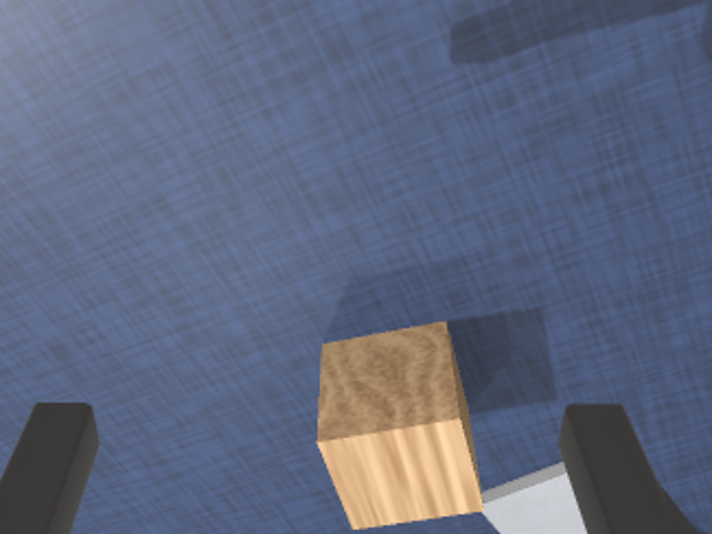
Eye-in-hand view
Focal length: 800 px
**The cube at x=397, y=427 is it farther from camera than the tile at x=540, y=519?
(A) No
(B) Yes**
(A) No

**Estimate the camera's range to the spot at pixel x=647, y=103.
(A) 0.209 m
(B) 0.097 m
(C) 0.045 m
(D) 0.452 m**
(A) 0.209 m

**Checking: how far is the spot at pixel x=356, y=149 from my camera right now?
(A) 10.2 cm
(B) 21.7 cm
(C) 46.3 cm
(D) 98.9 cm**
(B) 21.7 cm

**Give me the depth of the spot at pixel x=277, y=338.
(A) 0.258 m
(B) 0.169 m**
(A) 0.258 m

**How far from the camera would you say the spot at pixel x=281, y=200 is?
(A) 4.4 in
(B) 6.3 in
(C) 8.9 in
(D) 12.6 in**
(C) 8.9 in

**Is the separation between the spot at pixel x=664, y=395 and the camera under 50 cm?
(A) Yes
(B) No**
(A) Yes

